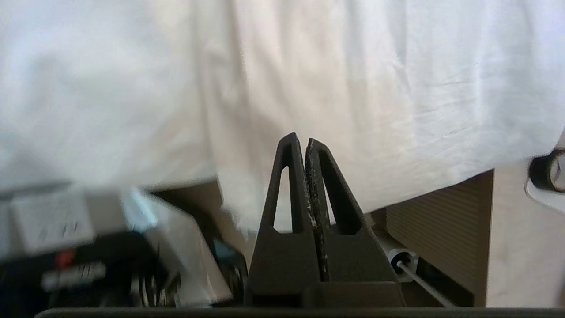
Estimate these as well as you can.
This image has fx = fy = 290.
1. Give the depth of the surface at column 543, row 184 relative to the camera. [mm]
353mm
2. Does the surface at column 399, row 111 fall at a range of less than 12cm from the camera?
no
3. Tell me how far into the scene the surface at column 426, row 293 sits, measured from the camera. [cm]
75.4cm
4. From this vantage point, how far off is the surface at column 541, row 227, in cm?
38.4cm
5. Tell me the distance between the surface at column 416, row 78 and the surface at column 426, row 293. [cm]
77.8cm
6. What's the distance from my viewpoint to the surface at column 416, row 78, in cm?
16.8cm
